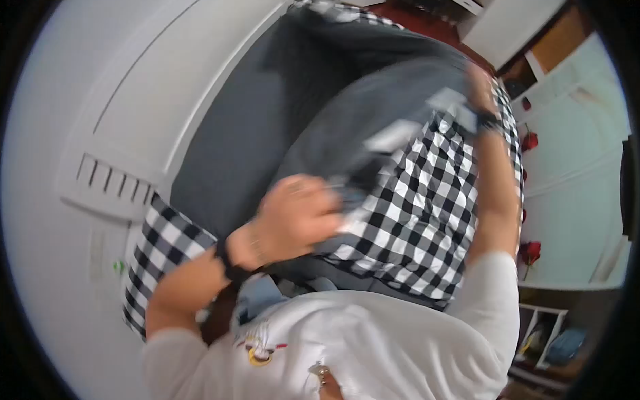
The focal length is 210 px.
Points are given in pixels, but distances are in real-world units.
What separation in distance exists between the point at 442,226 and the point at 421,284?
0.913 ft

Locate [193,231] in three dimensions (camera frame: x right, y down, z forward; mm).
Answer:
(-438, 117, 624)

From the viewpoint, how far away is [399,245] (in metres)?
0.81

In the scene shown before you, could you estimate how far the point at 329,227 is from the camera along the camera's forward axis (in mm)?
226

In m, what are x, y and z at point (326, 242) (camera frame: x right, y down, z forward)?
(0.009, 0.054, 0.261)

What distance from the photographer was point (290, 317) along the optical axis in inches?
10.21

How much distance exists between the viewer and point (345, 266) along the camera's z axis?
805 millimetres

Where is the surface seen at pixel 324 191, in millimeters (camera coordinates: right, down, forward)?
(4, -10, 228)

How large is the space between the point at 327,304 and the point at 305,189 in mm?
186

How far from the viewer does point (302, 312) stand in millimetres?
269

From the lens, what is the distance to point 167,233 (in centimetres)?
57.6

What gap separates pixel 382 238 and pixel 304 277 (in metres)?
0.35

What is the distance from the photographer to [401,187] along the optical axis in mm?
856

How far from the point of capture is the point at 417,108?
9.92 inches

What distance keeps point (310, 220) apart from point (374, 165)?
0.12 meters

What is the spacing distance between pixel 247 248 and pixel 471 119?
1.239 feet

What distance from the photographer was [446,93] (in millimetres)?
255
